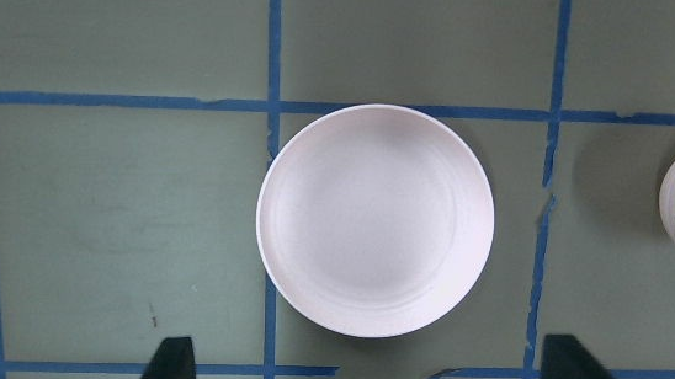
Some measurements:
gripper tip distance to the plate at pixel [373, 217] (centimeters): 34.1
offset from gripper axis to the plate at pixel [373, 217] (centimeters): right: 2.3 and down: 3.6
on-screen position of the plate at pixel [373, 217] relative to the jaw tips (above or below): above
